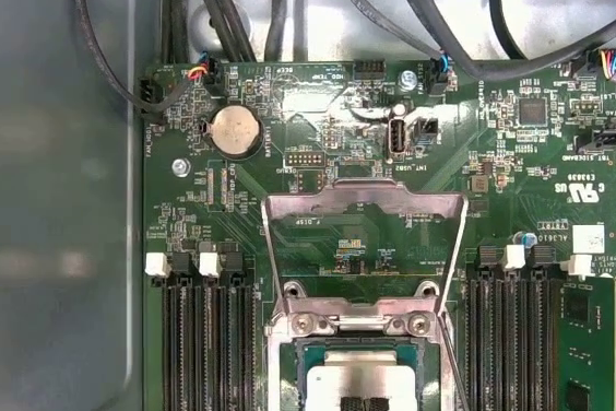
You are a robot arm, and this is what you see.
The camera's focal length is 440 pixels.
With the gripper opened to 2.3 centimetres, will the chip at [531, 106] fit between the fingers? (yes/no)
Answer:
Yes.
